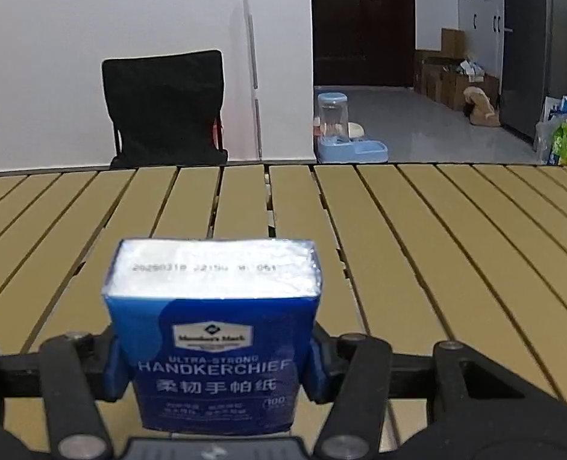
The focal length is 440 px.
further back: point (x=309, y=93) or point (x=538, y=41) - point (x=538, y=41)
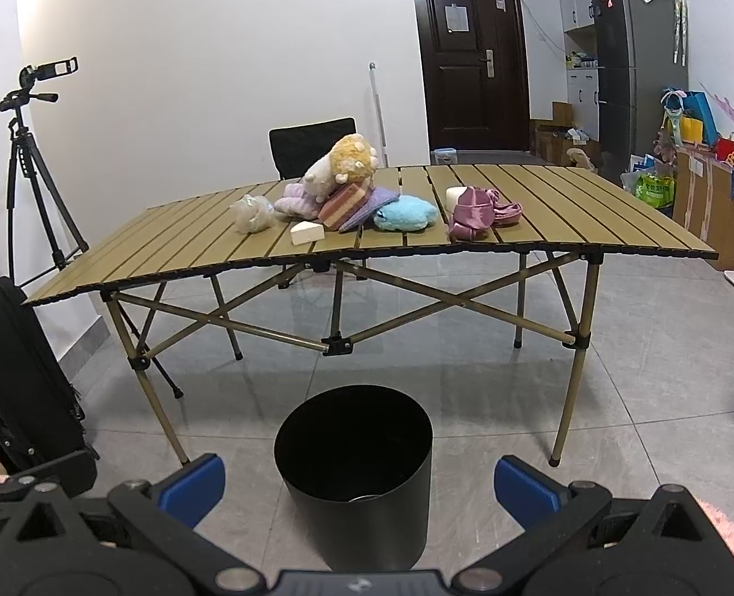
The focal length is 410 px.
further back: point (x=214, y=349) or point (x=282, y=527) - point (x=214, y=349)
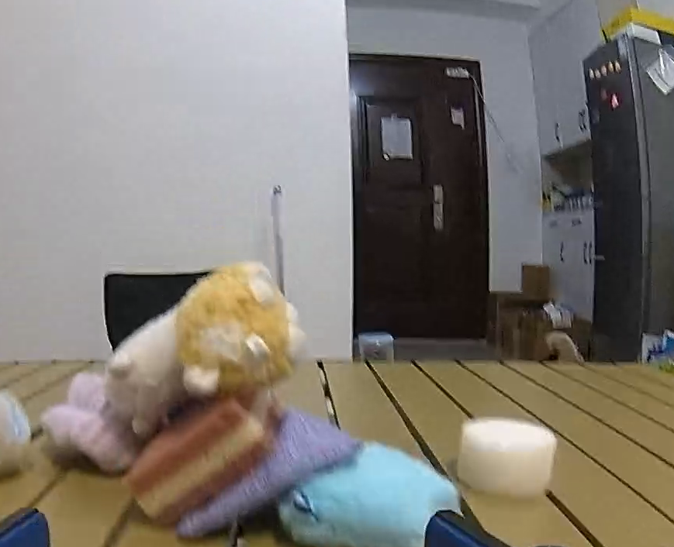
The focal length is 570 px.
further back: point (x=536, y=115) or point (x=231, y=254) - point (x=536, y=115)
